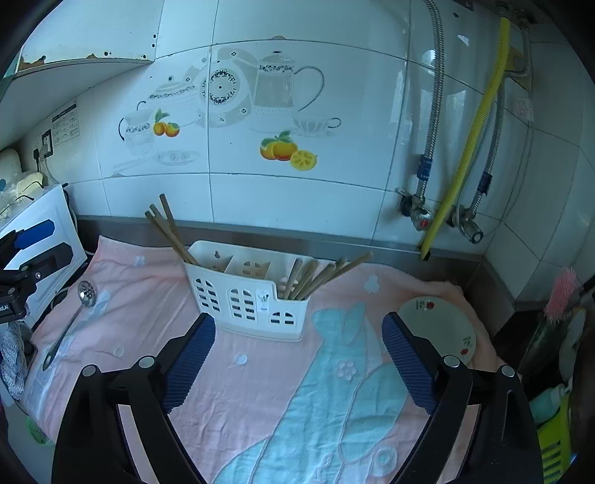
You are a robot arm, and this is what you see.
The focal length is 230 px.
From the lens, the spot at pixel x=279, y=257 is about 348 mm away.
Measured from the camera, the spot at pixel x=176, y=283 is 453 mm away.
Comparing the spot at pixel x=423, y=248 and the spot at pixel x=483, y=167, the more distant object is the spot at pixel x=423, y=248.
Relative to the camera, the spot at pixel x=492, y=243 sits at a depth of 411 mm.
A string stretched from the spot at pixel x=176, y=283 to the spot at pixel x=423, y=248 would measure 538 mm.
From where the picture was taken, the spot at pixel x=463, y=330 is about 364 mm away.
